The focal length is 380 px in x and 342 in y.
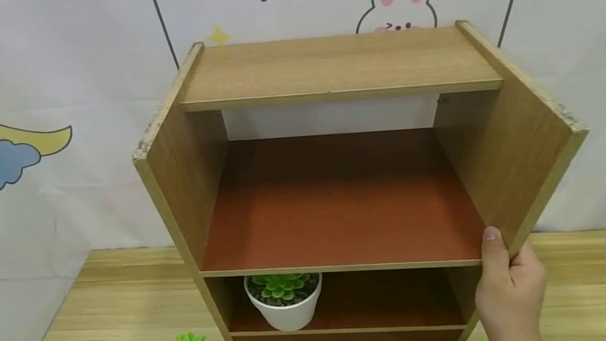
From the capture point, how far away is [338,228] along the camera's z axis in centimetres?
42.3

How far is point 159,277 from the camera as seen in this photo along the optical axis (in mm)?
660

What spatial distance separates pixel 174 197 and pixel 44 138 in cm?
36.0

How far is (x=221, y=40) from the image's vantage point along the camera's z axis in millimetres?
486

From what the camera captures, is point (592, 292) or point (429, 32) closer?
point (429, 32)

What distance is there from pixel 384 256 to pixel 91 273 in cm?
55.3

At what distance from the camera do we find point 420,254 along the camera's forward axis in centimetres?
39.1

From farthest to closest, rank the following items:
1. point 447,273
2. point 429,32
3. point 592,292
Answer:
point 592,292 → point 447,273 → point 429,32

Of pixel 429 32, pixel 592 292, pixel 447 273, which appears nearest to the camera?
pixel 429 32

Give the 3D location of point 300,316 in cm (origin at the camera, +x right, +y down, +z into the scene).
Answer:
(-0.3, 20.9, 48.0)

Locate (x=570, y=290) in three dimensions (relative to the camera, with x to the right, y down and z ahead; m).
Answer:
(0.408, 0.205, 0.590)

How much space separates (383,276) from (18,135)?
567 millimetres

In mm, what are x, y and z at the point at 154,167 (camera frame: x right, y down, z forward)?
(-115, -3, 296)

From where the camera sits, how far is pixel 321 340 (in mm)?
501

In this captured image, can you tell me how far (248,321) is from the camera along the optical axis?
48.0 cm

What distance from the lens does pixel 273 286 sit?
0.415 meters

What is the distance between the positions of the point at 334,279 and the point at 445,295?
0.520 feet

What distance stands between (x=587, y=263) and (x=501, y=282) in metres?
0.390

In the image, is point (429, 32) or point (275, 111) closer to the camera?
point (429, 32)

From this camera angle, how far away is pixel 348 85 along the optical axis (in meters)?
0.378

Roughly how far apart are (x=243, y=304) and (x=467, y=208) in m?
0.300

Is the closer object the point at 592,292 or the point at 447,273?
the point at 447,273

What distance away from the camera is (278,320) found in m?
0.477
